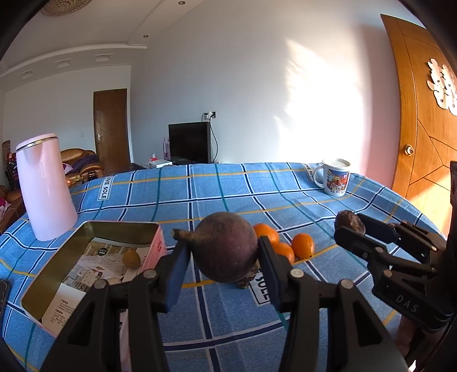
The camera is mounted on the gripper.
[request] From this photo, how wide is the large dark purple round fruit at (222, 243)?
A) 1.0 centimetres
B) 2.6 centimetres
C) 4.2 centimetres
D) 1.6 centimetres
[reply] C
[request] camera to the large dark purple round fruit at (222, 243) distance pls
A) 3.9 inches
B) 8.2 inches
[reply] A
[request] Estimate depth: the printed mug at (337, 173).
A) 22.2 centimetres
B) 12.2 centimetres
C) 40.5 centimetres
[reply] C
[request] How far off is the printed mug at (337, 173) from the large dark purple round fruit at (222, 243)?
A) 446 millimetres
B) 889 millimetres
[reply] A
